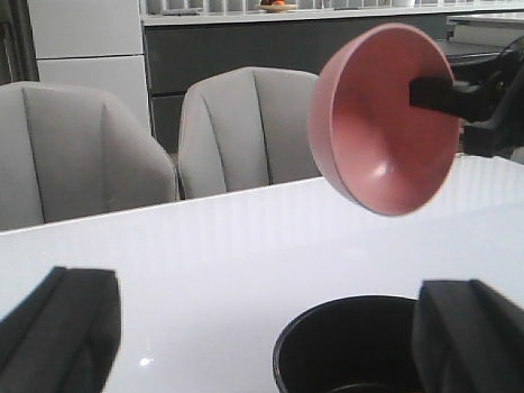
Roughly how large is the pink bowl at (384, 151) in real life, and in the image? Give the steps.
Physical size ≈ 13.4 cm
Edge pixels: (369, 32), (397, 213)
Size in the image = √((397 - 369)² + (213 - 32)²) = 183 px
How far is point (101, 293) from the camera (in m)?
0.10
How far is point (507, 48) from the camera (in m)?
0.41
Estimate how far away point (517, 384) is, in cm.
8.0
